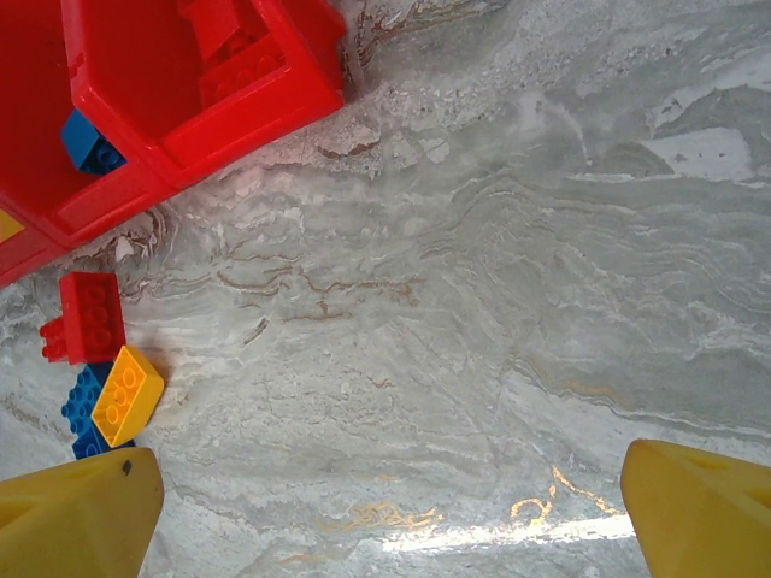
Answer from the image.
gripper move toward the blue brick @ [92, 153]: left 202mm, up 20mm and forward 259mm
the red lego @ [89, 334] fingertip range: 313mm
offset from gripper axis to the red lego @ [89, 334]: left 208mm and down 95mm
